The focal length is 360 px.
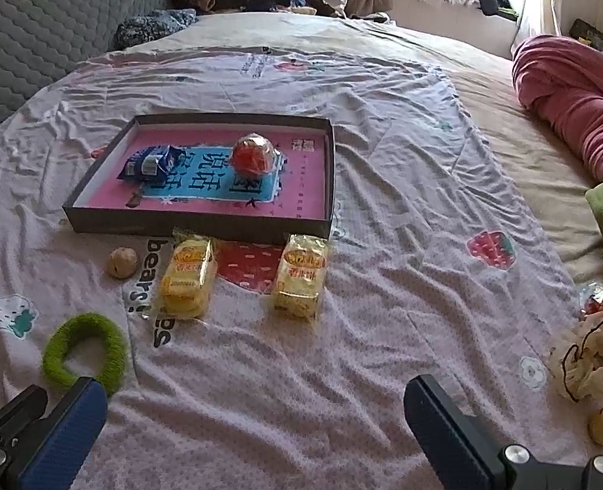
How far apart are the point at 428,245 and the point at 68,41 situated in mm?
1159

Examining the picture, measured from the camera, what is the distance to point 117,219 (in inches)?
13.96

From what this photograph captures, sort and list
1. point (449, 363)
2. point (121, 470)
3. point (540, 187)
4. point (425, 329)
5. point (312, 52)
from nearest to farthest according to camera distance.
point (121, 470), point (449, 363), point (425, 329), point (540, 187), point (312, 52)

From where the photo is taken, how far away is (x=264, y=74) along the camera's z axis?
70.4 cm

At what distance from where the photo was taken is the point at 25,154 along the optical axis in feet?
1.572

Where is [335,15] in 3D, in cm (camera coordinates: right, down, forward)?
(24.6, -140.7, 187.7)

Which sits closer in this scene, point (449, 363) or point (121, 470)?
point (121, 470)

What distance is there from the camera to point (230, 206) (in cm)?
39.7

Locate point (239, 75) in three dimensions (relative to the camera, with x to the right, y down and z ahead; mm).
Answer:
(-121, -360, 690)

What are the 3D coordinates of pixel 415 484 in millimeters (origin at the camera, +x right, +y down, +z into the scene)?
(83, 158, 195)

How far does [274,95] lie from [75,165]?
0.357m

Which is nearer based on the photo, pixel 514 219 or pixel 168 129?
pixel 514 219

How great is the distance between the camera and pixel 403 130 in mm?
555

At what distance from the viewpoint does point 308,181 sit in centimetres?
43.8

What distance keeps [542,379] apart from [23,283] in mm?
520

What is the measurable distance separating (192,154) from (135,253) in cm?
19.4

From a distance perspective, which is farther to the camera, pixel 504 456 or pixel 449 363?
pixel 449 363

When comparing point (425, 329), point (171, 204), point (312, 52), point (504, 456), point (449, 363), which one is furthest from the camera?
point (312, 52)

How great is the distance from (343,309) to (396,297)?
2.01 inches

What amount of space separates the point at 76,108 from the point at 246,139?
46.0 cm

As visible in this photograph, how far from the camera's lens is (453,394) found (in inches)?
9.58

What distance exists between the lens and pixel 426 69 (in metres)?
0.838

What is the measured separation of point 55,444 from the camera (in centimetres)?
6.4
